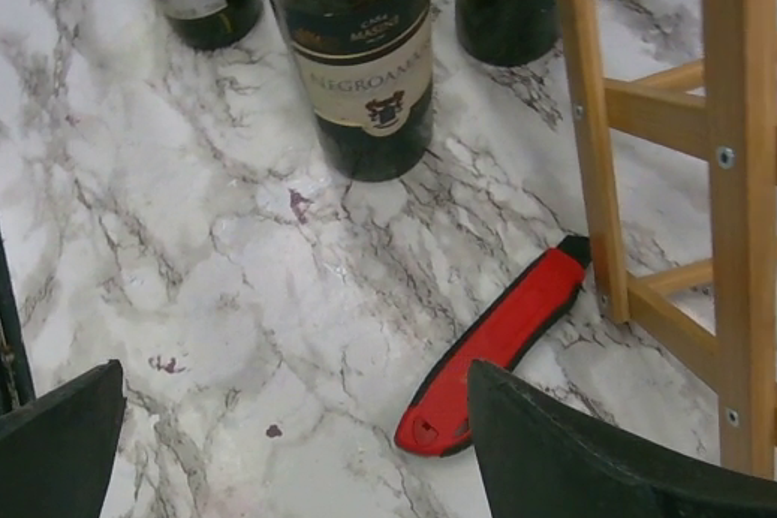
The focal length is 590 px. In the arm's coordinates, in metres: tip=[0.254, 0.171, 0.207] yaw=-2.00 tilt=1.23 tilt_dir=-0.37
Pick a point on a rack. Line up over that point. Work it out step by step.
Rack: pixel (735, 129)
Going straight down, the gripper lands at: (368, 454)
Gap right in the picture ≈ 0.131 m
Gap up in the picture ≈ 0.074 m
Picture right, in the arm's axes = (cos(yaw), sin(yaw)) = (cos(-2.00), sin(-2.00)) = (-0.416, -0.909)
Picture up, in the arm's axes = (-sin(yaw), cos(yaw)) = (0.909, -0.416)
Move = gap right · picture right + gap up · picture up = 0.131 · (-0.416, -0.909) + 0.074 · (0.909, -0.416) = (0.013, -0.150) m
New position = tip + move = (0.254, 0.171) + (0.013, -0.150) = (0.267, 0.021) m
Length of the move = √(0.013² + (-0.150)²) = 0.151 m
Lined up to begin with (within 0.02 m)? 0.151 ≥ 0.02, so no
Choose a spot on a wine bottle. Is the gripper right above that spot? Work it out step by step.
Wine bottle: pixel (506, 6)
Going straight down, the gripper lands at: (368, 454)
Gap right in the picture ≈ 0.099 m
Gap up in the picture ≈ 0.252 m
Picture right, in the arm's axes = (cos(yaw), sin(yaw)) = (cos(-2.00), sin(-2.00)) = (-0.416, -0.909)
Picture up, in the arm's axes = (-sin(yaw), cos(yaw)) = (0.909, -0.416)
Move = gap right · picture right + gap up · picture up = 0.099 · (-0.416, -0.909) + 0.252 · (0.909, -0.416) = (0.188, -0.195) m
New position = tip + move = (0.254, 0.171) + (0.188, -0.195) = (0.442, -0.024) m
Length of the move = √(0.188² + (-0.195)²) = 0.271 m
Lined up (within 0.02 m)? 0.271 ≥ 0.02, so no
